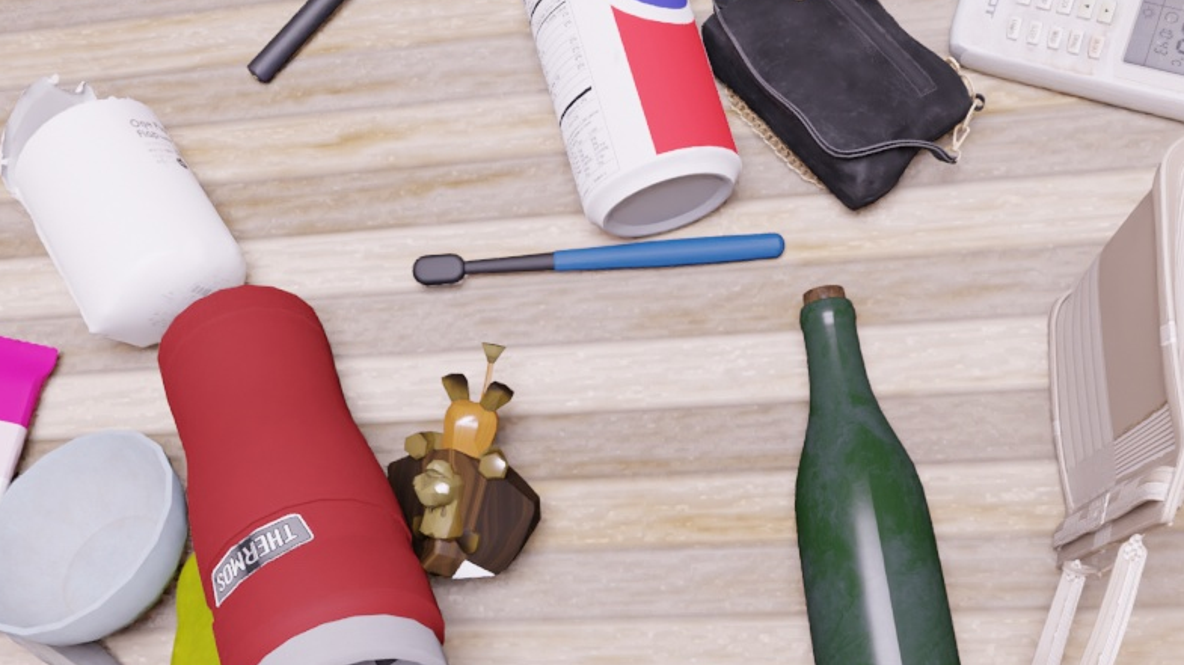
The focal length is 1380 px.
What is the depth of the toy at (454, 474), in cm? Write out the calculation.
Edges: (446, 374), (495, 575)
True size ≈ 8.9 cm
Apparent size = sqrt((495 - 446)^2 + (575 - 374)^2) = 207 px
Distance = focal length * true size / apparent size = 1380 * 8.9 / 207 = 59.3 cm
